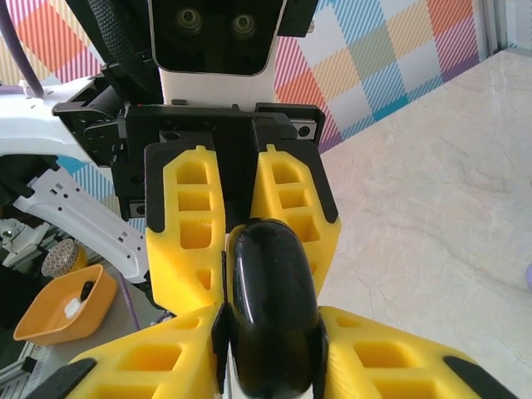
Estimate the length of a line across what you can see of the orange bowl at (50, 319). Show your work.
Actual span ≈ 22.6 cm
Opposite edges: (35, 343), (106, 272)
Apparent span = √((106 - 35)² + (343 - 272)²) = 100 px
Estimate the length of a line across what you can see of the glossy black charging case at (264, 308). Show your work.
Actual span ≈ 2.1 cm
Opposite edges: (230, 311), (317, 305)
Apparent span = √((317 - 230)² + (311 - 305)²) = 87 px
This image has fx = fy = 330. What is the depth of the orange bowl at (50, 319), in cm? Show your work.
Depth = focal length · actual span / apparent span = 330 · 22.6 / 100 = 74.6 cm
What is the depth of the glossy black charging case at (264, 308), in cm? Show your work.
Depth = focal length · actual span / apparent span = 330 · 2.1 / 87 = 8.0 cm
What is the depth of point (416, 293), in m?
0.415
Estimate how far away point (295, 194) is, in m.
0.120
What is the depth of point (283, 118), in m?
0.143
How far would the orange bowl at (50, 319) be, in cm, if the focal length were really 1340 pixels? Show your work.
Depth = focal length · actual span / apparent span = 1340 · 22.6 / 100 = 302.8 cm
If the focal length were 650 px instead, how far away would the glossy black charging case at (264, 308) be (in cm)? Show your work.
Depth = focal length · actual span / apparent span = 650 · 2.1 / 87 = 15.7 cm
